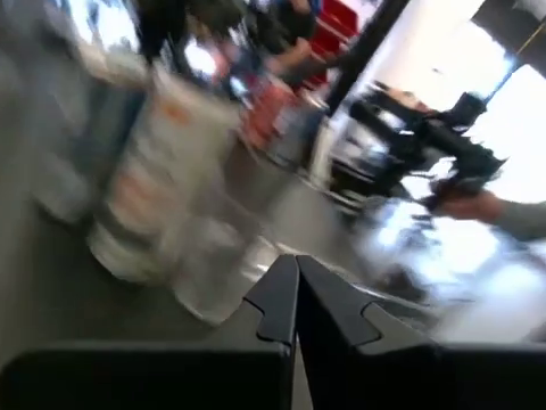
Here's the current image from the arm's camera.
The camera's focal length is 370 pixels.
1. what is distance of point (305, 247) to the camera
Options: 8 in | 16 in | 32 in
16 in
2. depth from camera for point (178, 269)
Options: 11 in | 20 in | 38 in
11 in
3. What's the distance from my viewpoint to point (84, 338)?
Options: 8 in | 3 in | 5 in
8 in
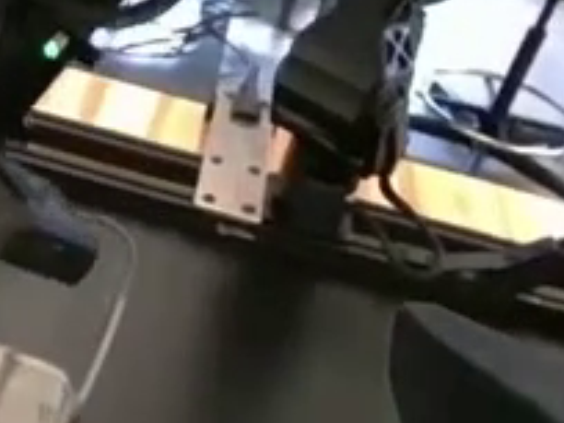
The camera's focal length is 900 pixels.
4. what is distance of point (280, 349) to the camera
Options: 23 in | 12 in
23 in
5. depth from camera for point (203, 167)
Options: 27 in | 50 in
27 in
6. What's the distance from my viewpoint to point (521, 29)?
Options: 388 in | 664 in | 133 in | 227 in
133 in
